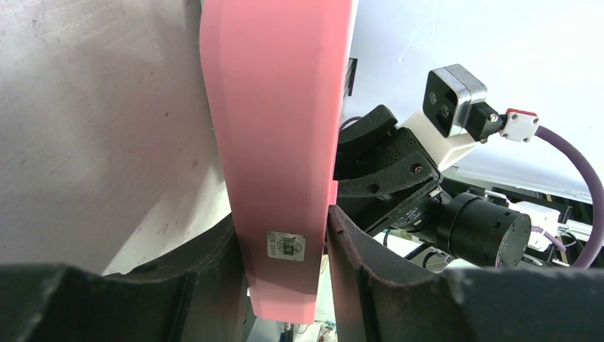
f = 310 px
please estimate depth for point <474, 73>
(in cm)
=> 62.1 cm
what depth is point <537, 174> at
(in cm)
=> 78.1 cm
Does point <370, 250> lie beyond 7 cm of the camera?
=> yes
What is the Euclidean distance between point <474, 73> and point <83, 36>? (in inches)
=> 27.4 in
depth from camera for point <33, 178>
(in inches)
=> 3.4 in
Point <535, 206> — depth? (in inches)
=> 19.2 in
